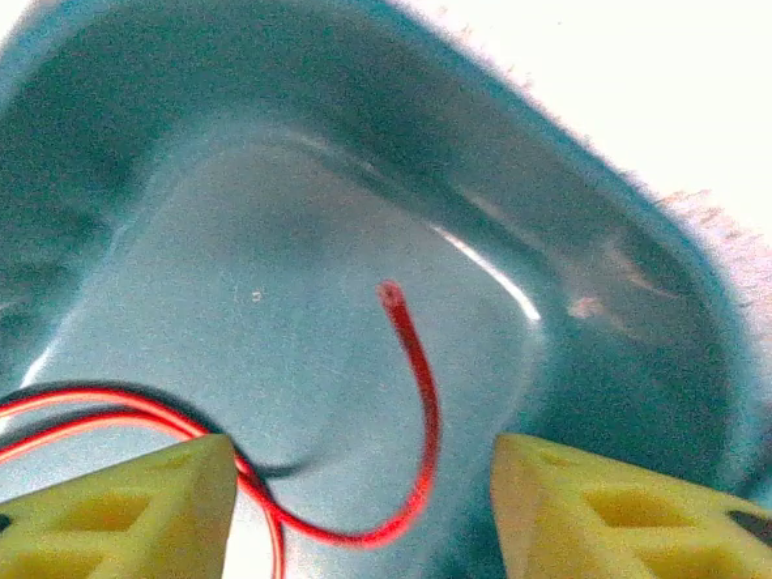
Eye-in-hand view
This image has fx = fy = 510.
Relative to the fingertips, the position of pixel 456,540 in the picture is lower.
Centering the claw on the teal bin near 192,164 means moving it 48 mm to the left and 36 mm up.
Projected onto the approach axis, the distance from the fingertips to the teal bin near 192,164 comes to 73 mm.
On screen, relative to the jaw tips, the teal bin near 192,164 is higher.
